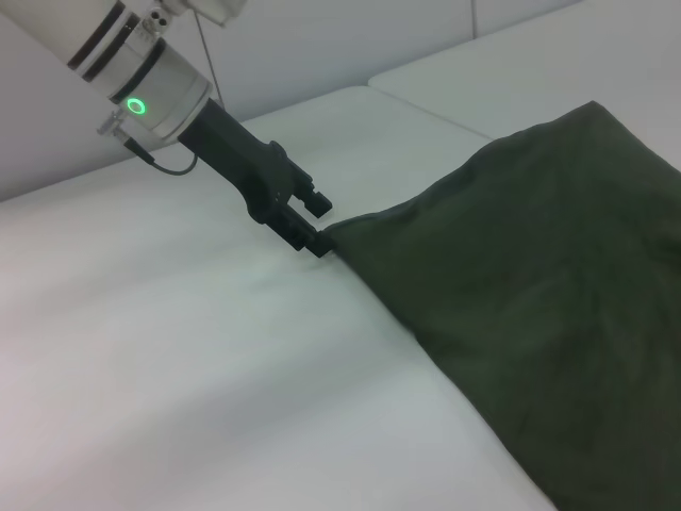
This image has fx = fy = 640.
Along the viewing direction, how far away is the point at (445, 325), in mm? Answer: Roughly 436 millimetres
Estimate how far from the lens the point at (30, 218) is. In mm, please. Answer: Roughly 694 millimetres
I want to know how far the point at (249, 166) is from the camera. In mm, please. Answer: Roughly 464 millimetres
Say whether the point at (620, 28) is located less than 2000 millimetres from the camera that shot this. Answer: Yes
Going by depth from the camera, is the point at (344, 85) the nearer one relative to the point at (183, 285)? Answer: No
camera to the point at (266, 168) distance pls
In mm, please. Answer: Roughly 473 millimetres
Any idea how far the point at (183, 285) is from the point at (249, 166), in mm? Answer: Roughly 133 millimetres
